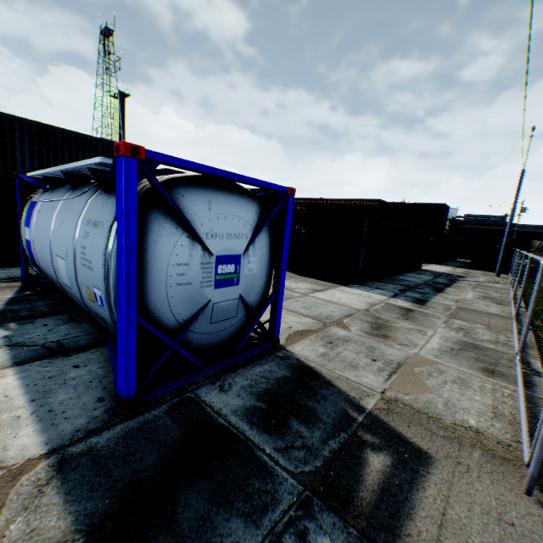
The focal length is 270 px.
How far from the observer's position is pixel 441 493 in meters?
2.57

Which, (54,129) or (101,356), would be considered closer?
(101,356)

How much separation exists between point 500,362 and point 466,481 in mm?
3948

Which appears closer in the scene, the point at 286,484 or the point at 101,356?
the point at 286,484

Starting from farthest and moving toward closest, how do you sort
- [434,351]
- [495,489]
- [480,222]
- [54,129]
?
[480,222] > [54,129] > [434,351] > [495,489]

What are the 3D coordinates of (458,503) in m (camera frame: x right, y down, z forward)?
(1.72, 2.13, 2.49)

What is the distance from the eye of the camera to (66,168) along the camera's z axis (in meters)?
4.49

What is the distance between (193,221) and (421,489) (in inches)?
151

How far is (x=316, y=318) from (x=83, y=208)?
553cm

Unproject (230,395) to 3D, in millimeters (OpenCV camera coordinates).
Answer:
(-561, 1694, 3699)

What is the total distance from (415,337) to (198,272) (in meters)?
5.49

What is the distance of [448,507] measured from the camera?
2441 mm

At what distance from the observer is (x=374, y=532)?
7.16 ft

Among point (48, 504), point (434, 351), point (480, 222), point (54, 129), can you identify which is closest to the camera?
point (48, 504)

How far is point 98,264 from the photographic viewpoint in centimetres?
351

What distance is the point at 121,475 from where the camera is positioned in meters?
2.45

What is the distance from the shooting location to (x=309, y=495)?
2428 mm

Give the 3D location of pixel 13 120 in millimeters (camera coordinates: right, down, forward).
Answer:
(-11493, -6737, 12078)

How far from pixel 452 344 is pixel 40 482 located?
7.32 meters

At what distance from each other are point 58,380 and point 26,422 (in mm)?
804

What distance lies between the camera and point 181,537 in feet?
6.63

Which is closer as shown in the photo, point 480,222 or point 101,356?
point 101,356

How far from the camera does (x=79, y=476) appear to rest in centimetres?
240
